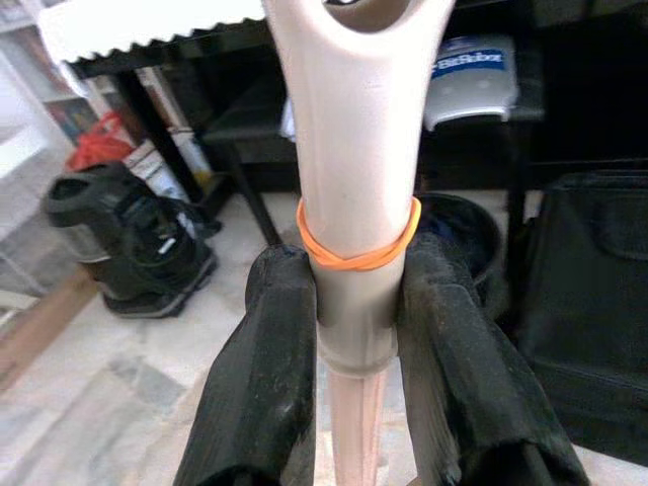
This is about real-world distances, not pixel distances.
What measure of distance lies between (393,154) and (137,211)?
104.5 cm

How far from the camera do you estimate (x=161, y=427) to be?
0.91 meters

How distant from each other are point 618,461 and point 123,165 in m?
1.22

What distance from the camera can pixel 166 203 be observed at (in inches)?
41.71

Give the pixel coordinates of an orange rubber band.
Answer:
[358, 261]

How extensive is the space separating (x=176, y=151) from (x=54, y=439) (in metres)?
0.81

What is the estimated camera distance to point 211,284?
1203 mm

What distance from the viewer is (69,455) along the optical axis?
92.9 cm

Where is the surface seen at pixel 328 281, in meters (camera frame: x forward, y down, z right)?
(0.082, 0.008, 0.000)

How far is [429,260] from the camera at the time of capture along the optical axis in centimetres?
8.2

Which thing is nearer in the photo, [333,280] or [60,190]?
[333,280]

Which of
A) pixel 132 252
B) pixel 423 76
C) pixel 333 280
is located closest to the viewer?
pixel 423 76

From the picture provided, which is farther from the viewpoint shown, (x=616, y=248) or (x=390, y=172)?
(x=616, y=248)

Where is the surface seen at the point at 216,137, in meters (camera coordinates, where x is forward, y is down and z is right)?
(0.902, -0.227, -0.244)

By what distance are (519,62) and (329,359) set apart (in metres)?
0.78

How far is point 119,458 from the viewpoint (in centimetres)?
89.0

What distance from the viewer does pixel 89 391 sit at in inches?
40.97

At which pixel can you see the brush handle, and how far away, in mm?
[354, 192], 68 mm

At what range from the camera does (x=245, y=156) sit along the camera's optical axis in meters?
0.92
